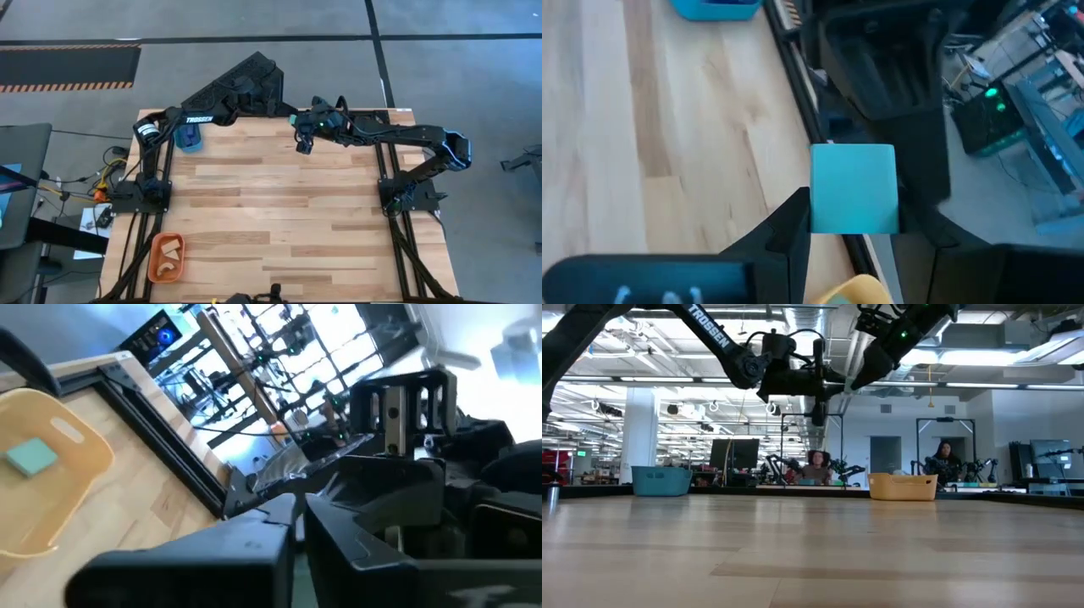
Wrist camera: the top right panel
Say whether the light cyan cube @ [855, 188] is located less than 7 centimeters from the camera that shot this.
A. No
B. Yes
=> A. No
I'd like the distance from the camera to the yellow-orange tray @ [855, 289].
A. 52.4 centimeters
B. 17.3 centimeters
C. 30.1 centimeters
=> C. 30.1 centimeters
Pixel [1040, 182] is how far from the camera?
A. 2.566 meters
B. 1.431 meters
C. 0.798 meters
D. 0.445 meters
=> A. 2.566 meters
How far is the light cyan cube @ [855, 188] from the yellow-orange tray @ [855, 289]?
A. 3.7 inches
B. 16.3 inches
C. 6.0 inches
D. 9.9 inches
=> D. 9.9 inches
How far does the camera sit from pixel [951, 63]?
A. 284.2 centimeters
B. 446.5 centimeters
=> A. 284.2 centimeters
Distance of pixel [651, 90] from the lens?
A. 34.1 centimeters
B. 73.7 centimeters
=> A. 34.1 centimeters
